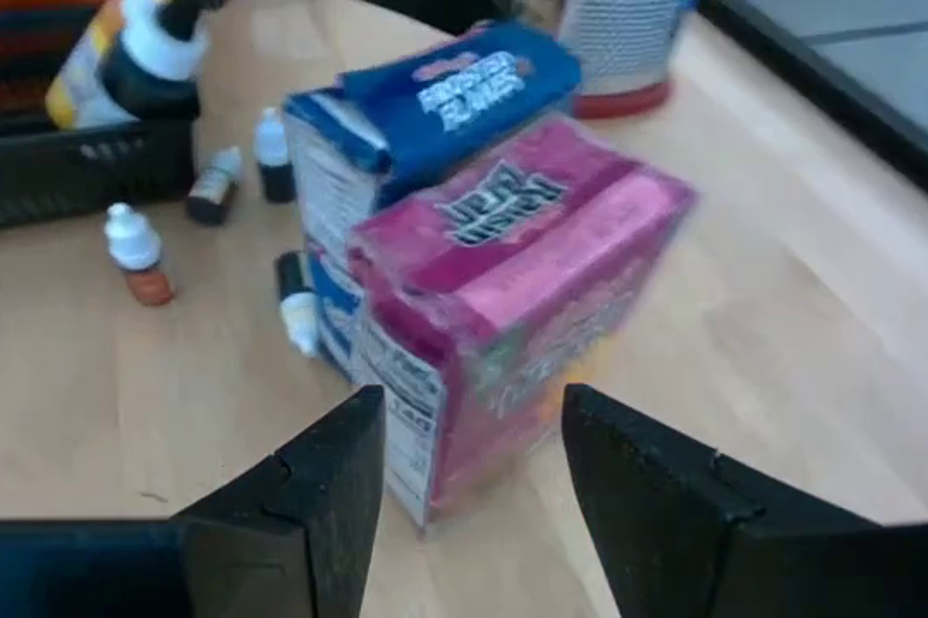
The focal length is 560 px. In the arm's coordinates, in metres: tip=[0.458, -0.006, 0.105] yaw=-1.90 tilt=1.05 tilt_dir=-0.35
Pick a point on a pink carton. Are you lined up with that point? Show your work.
Pink carton: pixel (519, 273)
Where the gripper would land if lowered vertically: (468, 417)
Error right in the image ≈ 0.010 m
Error up in the image ≈ 0.021 m
Image right, in the arm's axes = (cos(yaw), sin(yaw)) = (cos(-1.90), sin(-1.90)) = (-0.323, -0.946)
Image up, in the arm's axes = (-sin(yaw), cos(yaw)) = (0.946, -0.323)
Move = error right · image right + error up · image up = 0.010 · (-0.323, -0.946) + 0.021 · (0.946, -0.323) = (0.017, -0.016) m
Goal = tip + move = (0.458, -0.006) + (0.017, -0.016) = (0.475, -0.022) m
Distance to move = √(0.017² + (-0.016)²) = 0.023 m
Lined up (within 0.02 m)? 0.023 ≥ 0.02, so no
